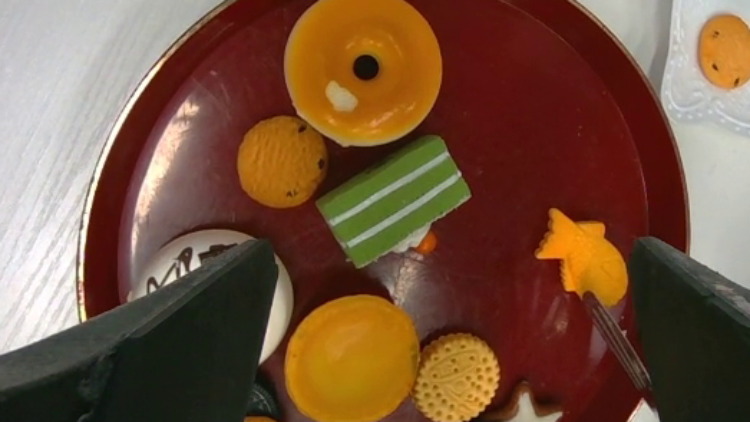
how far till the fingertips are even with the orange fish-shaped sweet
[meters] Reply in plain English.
The fingertips would draw level with the orange fish-shaped sweet after a forward move of 0.104 m.
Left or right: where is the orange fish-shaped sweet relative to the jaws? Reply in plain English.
To line up with the orange fish-shaped sweet, the gripper must shift right.
